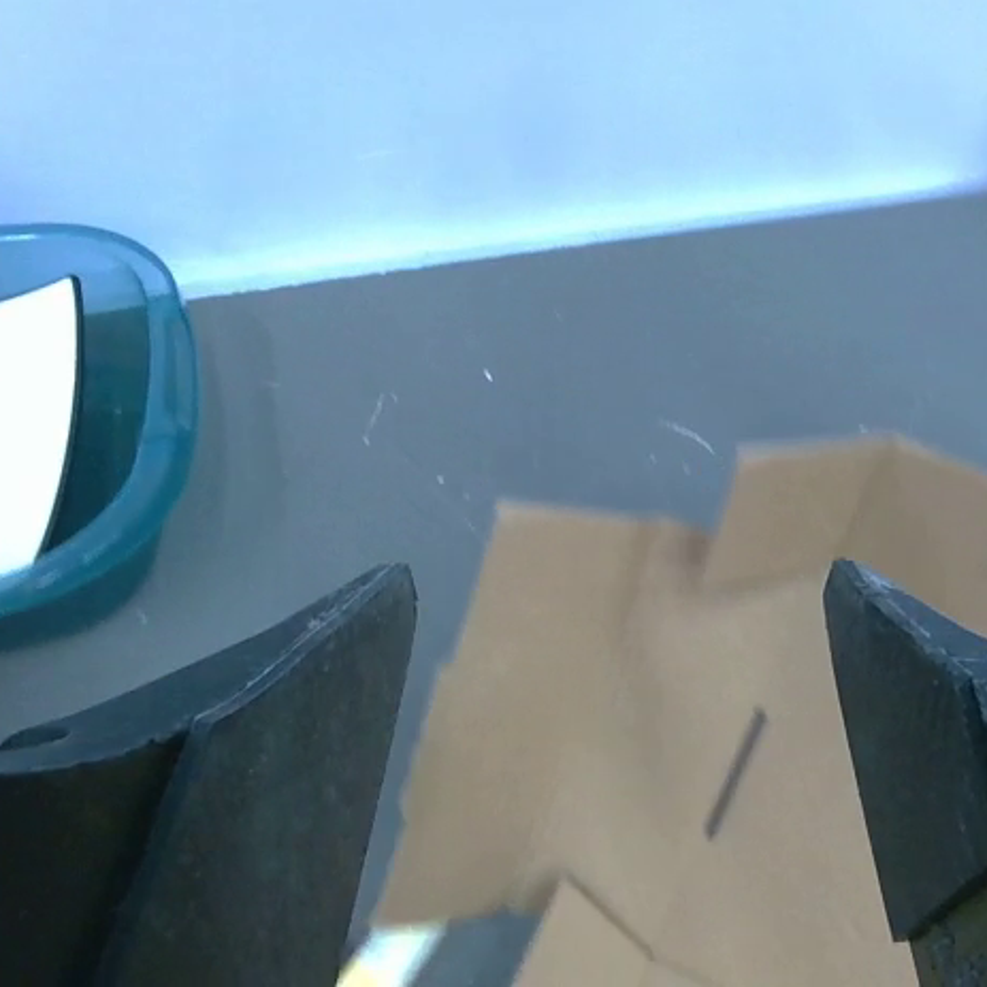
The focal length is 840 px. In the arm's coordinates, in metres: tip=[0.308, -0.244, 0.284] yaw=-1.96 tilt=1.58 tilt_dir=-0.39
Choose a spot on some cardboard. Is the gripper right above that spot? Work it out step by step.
Cardboard: at (629, 646)
Spot straight below the gripper: (549, 916)
Offset right in the image ≈ 0.022 m
Offset up in the image ≈ 0.074 m
Image right, in the arm's axes = (cos(yaw), sin(yaw)) = (cos(-1.96), sin(-1.96)) = (-0.379, -0.925)
Image up, in the arm's axes = (-sin(yaw), cos(yaw)) = (0.925, -0.379)
Move = offset right * image right + offset up * image up = 0.022 * (-0.379, -0.925) + 0.074 * (0.925, -0.379) = (0.060, -0.048) m
New position = tip + move = (0.308, -0.244) + (0.060, -0.048) = (0.368, -0.292) m
Distance to move = sqrt(0.060^2 + (-0.048)^2) = 0.077 m
Lined up (within 0.02 m)? 0.077 >= 0.02, so no
